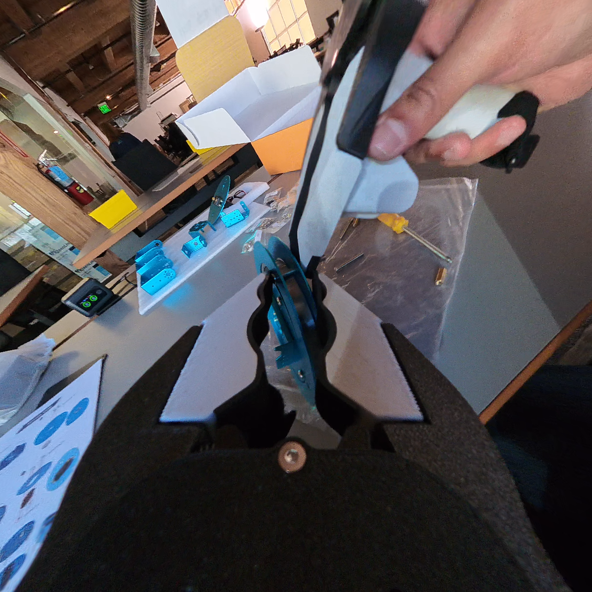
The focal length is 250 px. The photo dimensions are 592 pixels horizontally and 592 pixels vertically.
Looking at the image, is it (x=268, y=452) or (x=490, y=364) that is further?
(x=490, y=364)

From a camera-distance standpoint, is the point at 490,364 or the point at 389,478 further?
the point at 490,364

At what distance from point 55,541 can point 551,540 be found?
31.7cm

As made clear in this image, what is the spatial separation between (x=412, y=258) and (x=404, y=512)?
23.5cm

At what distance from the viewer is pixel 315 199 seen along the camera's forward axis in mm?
123

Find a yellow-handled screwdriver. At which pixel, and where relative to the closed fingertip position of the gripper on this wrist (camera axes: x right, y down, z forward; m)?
(413, 233), offset (0.118, -0.048, 0.097)

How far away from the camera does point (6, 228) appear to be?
3.078m

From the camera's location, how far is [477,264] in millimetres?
209

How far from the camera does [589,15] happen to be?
0.323ft

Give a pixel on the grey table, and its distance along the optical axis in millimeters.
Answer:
(499, 262), 201 millimeters

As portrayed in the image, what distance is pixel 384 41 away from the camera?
91 millimetres

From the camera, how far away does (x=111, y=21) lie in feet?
15.233

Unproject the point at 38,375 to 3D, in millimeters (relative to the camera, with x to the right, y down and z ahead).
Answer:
(-481, 148, 464)

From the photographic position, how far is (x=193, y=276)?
0.455 meters

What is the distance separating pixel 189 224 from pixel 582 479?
791mm

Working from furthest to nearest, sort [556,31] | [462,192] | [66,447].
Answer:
[66,447], [462,192], [556,31]

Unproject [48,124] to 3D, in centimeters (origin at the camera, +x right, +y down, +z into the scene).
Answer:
(-437.2, -303.2, 438.9)

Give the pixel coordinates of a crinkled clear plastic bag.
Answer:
[400,272]

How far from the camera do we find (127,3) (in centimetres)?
458.5

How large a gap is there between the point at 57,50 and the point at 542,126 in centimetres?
775.9
